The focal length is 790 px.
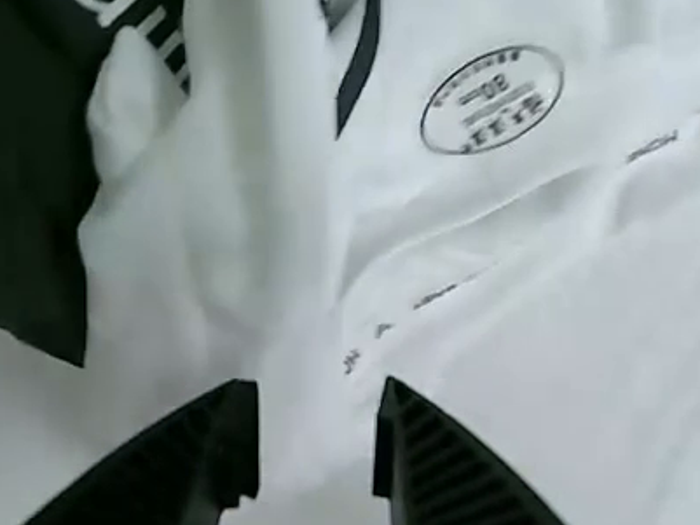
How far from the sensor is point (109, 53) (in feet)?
0.487

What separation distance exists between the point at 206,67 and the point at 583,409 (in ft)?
0.464

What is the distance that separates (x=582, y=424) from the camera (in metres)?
0.225

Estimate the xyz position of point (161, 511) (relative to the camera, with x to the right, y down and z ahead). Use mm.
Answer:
(-24, 32, 99)

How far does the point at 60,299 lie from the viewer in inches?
6.14

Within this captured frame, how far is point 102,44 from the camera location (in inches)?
5.80

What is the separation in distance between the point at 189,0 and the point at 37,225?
2.02 inches

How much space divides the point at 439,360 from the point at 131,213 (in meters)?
0.104

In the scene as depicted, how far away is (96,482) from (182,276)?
0.061m

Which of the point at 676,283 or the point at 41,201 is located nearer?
the point at 41,201

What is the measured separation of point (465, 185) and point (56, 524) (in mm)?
138

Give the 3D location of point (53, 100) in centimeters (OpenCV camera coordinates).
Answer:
(-5.4, -3.0, 14.3)

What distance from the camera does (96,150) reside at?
0.149 m

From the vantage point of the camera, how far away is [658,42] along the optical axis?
7.81 inches

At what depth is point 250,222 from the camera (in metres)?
0.154

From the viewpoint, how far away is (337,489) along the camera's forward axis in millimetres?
232

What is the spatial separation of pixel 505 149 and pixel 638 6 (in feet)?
0.146

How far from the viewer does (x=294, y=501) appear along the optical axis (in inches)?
9.22

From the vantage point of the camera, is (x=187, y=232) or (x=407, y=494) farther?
(x=187, y=232)

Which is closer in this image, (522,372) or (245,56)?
(245,56)

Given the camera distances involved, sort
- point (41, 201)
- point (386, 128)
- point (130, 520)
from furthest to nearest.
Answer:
point (386, 128) → point (41, 201) → point (130, 520)

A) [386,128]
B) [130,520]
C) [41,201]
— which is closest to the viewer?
[130,520]

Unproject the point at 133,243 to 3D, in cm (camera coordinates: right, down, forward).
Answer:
(-4.2, -0.4, 15.2)
